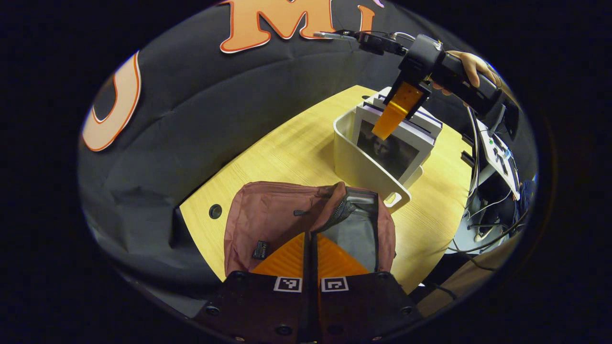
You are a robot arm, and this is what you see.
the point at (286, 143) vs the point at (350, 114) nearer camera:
The point at (350, 114)
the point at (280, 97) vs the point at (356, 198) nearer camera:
The point at (356, 198)
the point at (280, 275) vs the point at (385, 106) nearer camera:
The point at (280, 275)
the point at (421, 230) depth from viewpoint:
31.2 cm
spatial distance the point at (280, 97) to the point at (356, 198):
39.8 cm
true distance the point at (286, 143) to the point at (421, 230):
54.0 cm
